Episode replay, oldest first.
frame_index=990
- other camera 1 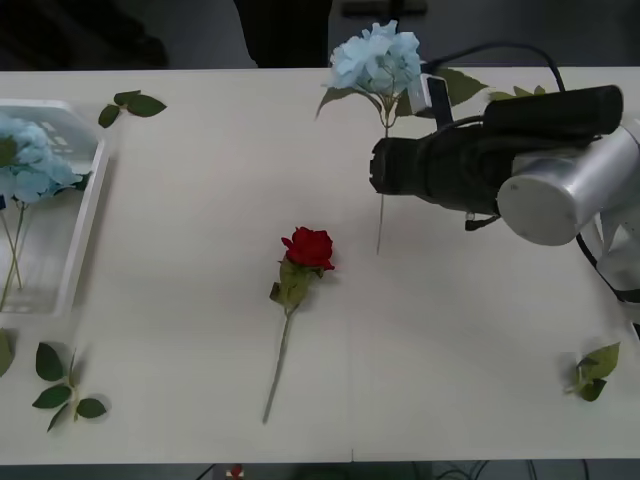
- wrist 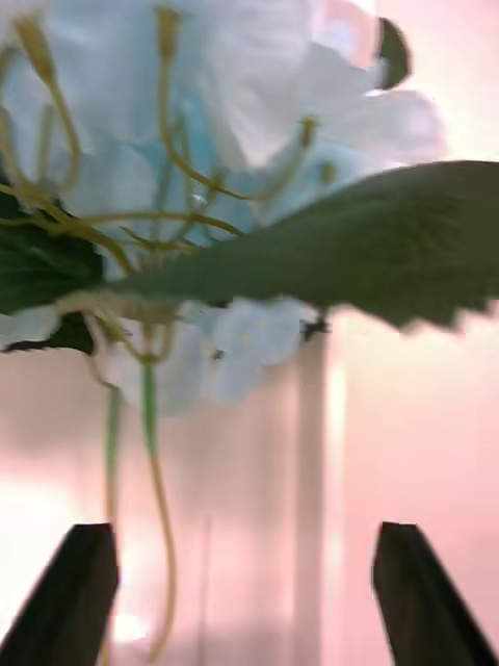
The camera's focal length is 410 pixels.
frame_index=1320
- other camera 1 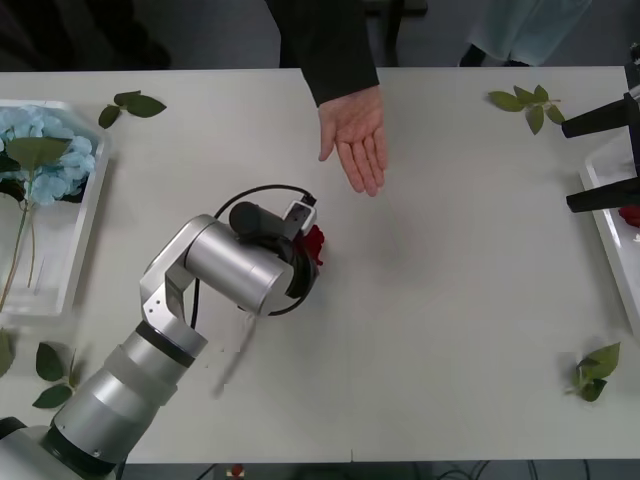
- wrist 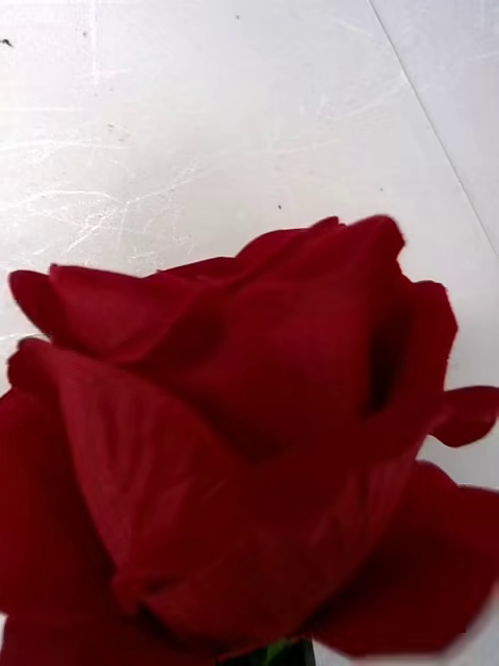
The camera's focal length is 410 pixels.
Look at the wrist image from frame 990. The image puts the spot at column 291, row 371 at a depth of 25.6cm.
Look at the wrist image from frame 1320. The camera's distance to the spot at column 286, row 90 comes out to 10.0cm.
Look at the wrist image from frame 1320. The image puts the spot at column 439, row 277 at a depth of 10.4cm.
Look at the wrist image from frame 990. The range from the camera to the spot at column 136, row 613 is 21.0cm.
